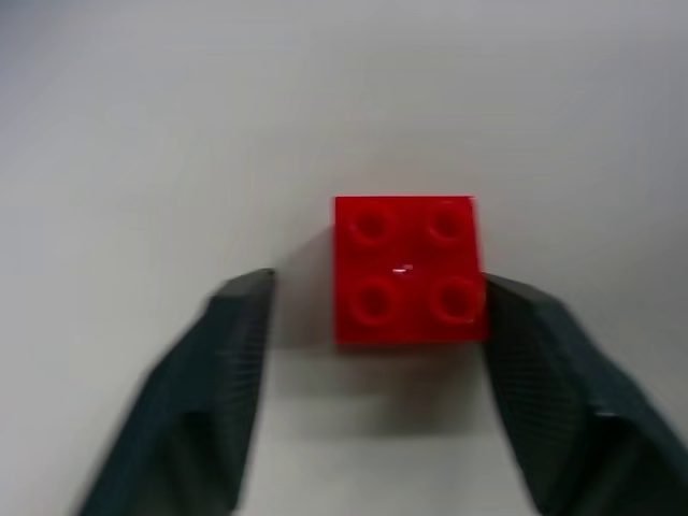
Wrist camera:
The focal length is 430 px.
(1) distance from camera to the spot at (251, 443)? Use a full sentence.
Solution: The distance from the camera to the spot at (251, 443) is 77mm.
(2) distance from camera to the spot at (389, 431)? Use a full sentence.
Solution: The distance from the camera to the spot at (389, 431) is 92mm.
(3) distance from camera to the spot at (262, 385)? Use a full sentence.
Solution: The distance from the camera to the spot at (262, 385) is 93mm.
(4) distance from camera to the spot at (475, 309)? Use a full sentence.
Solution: The distance from the camera to the spot at (475, 309) is 86mm.
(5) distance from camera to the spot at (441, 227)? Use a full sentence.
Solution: The distance from the camera to the spot at (441, 227) is 92mm.
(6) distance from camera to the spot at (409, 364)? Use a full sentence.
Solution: The distance from the camera to the spot at (409, 364) is 99mm.
